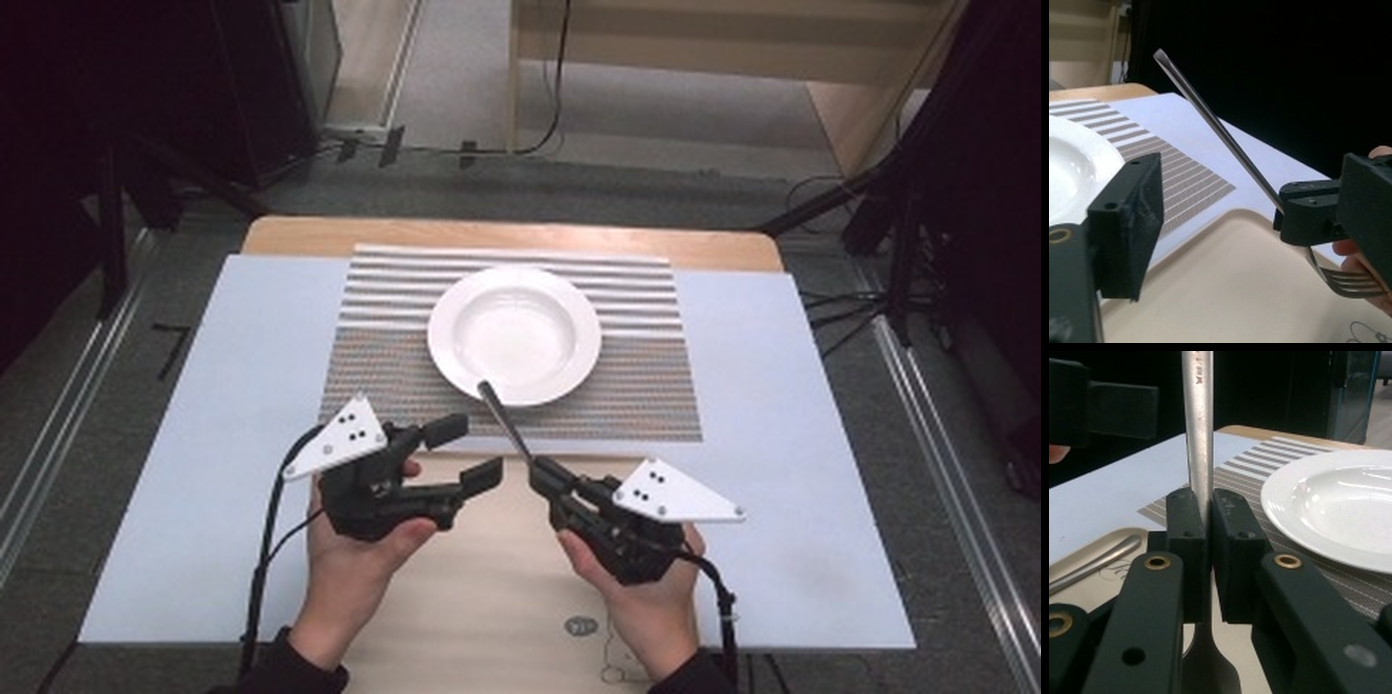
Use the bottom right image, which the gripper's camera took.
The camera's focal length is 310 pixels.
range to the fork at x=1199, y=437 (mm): 102
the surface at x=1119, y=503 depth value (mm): 402
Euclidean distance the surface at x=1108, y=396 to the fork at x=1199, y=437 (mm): 72
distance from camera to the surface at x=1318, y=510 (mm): 341
